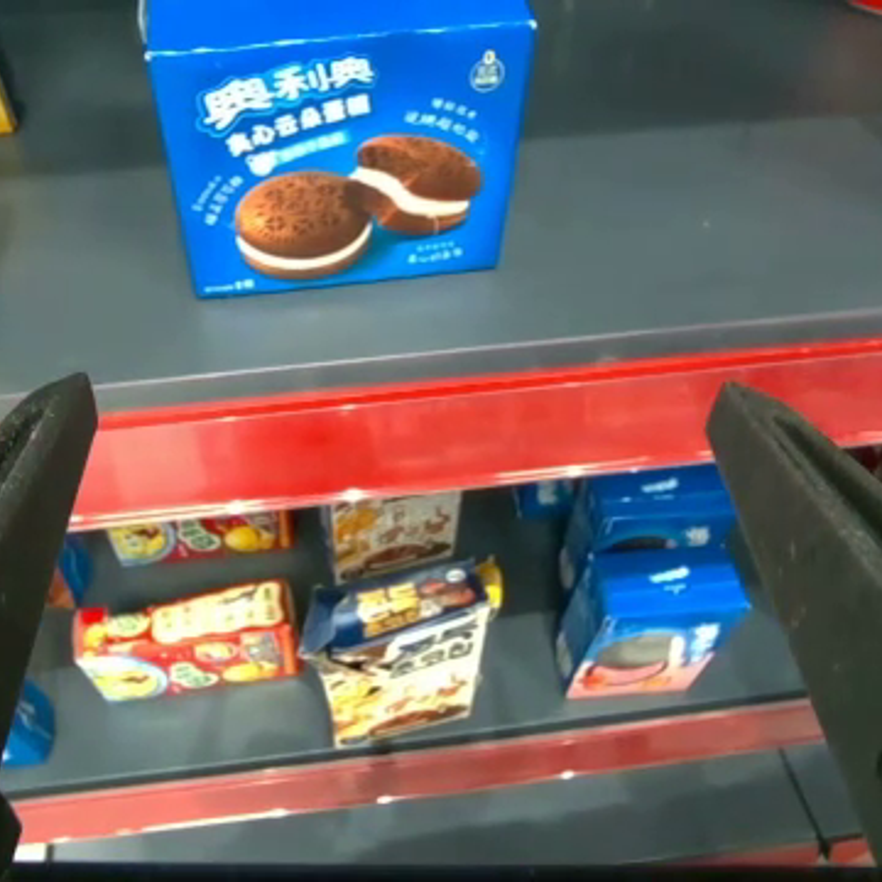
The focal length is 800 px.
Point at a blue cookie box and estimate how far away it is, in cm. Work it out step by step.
Location: (285, 82)
Opposite edges: (167, 149), (515, 149)
Size in the image = 515 - 167 = 348 px
Actual size ≈ 10.7 cm
Depth = focal length × actual size / size in the image = 800 × 10.7 / 348 = 24.6 cm
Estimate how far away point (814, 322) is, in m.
0.272
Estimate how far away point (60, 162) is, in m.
0.332
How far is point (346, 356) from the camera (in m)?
0.262
